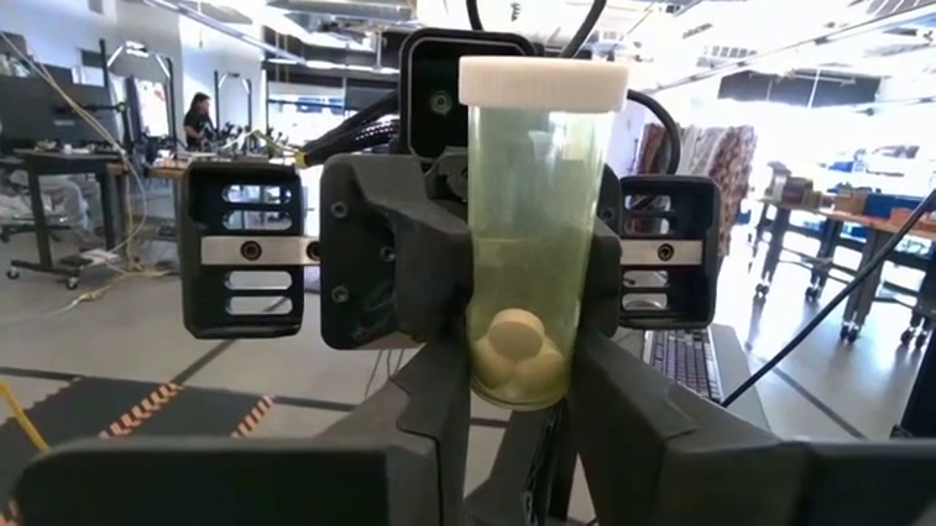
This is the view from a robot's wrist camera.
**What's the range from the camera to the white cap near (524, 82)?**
Around 73 millimetres.

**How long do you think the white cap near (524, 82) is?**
I'd say 27 millimetres.

